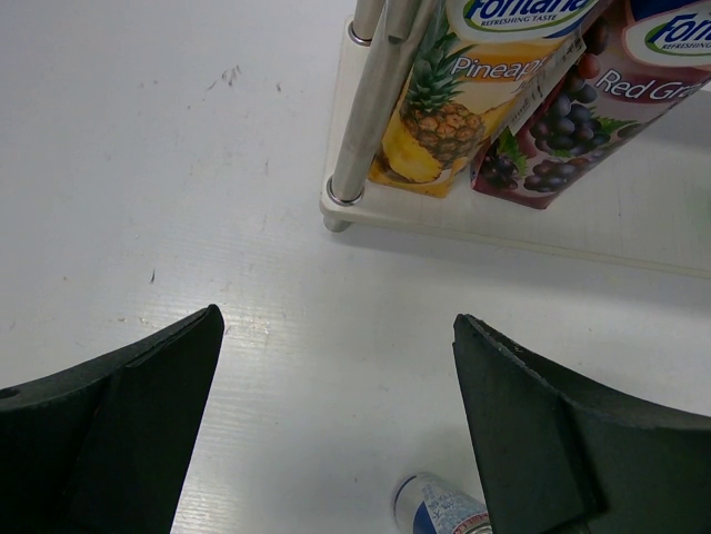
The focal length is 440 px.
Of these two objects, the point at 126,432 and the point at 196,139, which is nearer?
the point at 126,432

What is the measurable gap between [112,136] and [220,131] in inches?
3.81

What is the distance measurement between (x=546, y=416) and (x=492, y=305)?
13.74 inches

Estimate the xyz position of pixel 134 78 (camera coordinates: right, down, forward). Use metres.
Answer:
(-0.211, -0.185, 0.415)

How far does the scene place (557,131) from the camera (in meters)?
0.27

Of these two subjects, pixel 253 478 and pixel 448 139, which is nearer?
pixel 448 139

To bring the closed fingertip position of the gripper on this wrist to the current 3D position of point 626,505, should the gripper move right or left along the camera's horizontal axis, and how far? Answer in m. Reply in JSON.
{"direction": "right", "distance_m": 0.044}

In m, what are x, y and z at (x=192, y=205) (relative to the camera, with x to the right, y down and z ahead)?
(-0.146, -0.059, 0.393)

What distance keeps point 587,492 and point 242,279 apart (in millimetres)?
346

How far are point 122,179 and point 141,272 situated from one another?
8.9cm

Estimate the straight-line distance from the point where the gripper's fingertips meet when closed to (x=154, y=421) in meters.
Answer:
0.07

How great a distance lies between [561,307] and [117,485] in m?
0.42

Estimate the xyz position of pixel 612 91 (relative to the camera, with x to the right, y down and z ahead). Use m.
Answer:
(0.140, -0.096, 0.232)

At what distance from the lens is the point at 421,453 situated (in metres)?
0.37

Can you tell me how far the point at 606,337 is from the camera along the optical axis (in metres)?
0.42

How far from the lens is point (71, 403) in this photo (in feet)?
0.24

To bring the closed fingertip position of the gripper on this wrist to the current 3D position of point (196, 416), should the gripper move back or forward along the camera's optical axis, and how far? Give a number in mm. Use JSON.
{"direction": "back", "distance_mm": 21}

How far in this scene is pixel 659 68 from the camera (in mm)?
212

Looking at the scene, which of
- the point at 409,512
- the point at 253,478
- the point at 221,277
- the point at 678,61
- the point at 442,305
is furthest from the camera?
the point at 442,305

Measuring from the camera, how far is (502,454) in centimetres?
10.1

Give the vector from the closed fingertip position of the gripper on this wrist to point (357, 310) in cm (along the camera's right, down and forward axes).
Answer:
(0.9, 1.9, 24.3)

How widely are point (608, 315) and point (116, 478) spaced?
458 mm

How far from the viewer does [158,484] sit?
4.07 inches

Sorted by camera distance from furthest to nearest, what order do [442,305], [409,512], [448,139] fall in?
[442,305] > [409,512] > [448,139]

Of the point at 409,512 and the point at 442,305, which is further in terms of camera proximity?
the point at 442,305

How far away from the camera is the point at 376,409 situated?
373 millimetres

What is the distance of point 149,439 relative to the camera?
0.324ft
